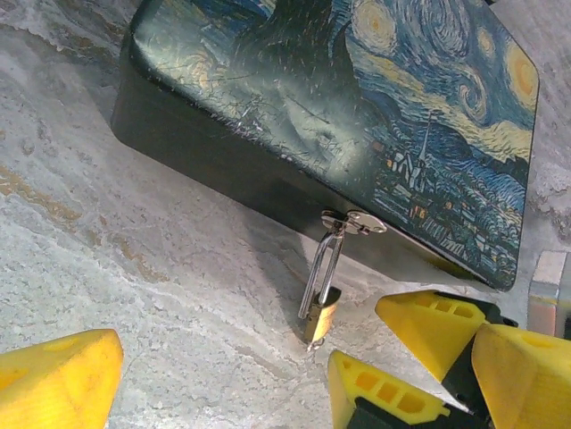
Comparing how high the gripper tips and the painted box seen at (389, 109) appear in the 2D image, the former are lower.
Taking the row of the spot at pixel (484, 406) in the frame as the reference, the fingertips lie above it.
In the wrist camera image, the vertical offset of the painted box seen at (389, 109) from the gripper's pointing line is 44 mm up.
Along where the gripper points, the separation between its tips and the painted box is 109 mm.
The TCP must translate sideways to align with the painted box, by 46 mm right.
